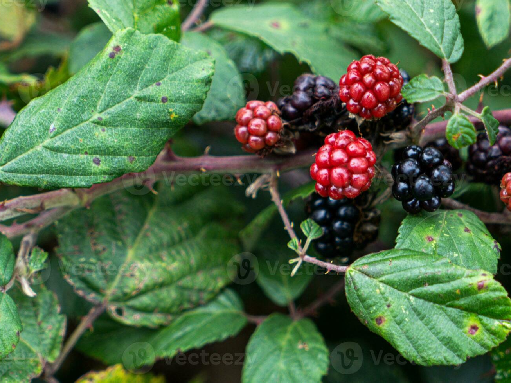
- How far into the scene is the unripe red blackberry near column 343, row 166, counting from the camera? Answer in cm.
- roughly 12.3 cm
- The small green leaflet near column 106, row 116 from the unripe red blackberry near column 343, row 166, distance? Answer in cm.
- roughly 5.4 cm
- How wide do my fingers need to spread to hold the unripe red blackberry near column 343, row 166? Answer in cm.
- roughly 1.4 cm
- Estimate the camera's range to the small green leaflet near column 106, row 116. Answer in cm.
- roughly 13.0 cm
